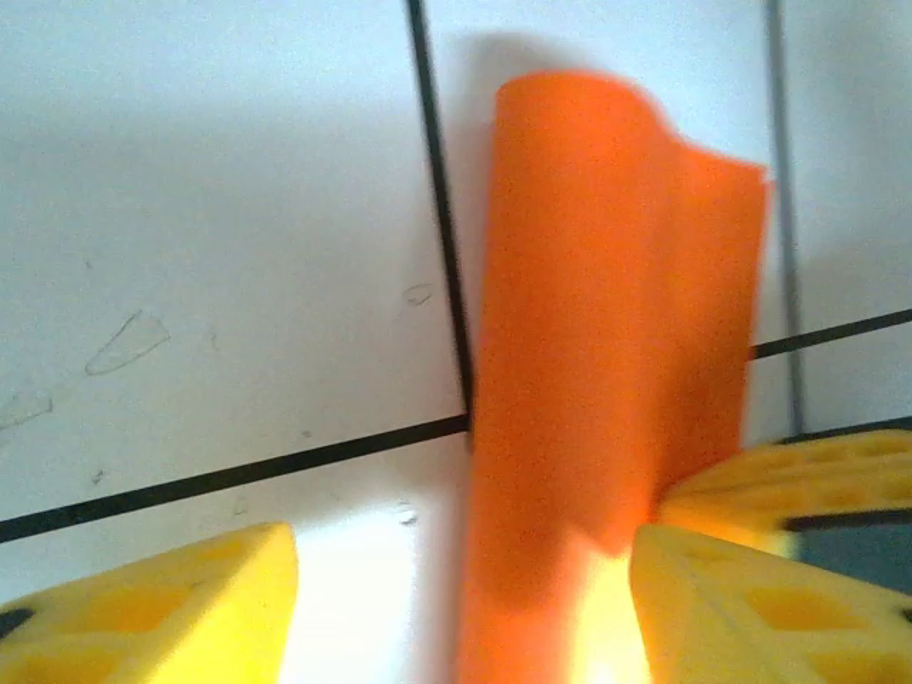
Check the distance from my fingertips to the orange paper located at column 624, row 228. Answer in cm. Answer: about 7.0cm
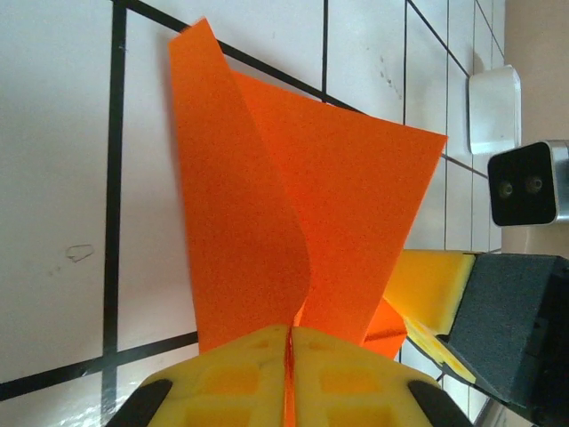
Check the distance from my fingertips to the paper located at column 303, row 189. Answer in cm. Answer: about 4.4cm
